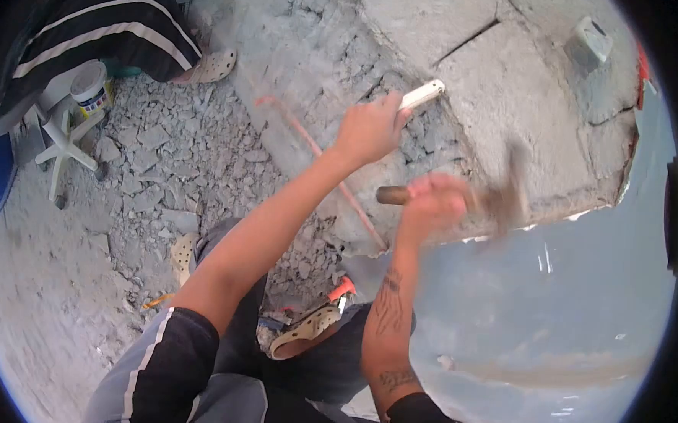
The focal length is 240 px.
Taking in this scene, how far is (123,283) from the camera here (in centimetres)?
47.2

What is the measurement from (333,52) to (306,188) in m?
0.358

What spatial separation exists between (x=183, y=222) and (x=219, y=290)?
52.8cm

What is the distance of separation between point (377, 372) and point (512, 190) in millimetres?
321

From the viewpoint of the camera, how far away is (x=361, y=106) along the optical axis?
0.326 m

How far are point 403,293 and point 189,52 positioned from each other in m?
0.822

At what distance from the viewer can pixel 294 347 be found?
63.4 centimetres

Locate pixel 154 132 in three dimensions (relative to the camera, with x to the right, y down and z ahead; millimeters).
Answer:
(-614, -274, 578)

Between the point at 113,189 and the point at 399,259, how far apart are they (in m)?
0.885

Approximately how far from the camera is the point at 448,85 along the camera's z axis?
30.6 centimetres

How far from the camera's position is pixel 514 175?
17.8cm

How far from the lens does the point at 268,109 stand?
26.08 inches

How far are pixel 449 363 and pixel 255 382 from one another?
74.0cm

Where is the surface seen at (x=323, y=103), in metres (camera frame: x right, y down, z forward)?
(-0.036, -0.268, 0.540)

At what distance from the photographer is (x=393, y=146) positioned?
340 mm

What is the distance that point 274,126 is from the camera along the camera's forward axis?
2.257 feet

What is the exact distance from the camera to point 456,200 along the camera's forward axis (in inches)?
9.69

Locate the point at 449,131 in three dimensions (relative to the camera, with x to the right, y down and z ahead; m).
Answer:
(0.202, -0.145, 0.375)
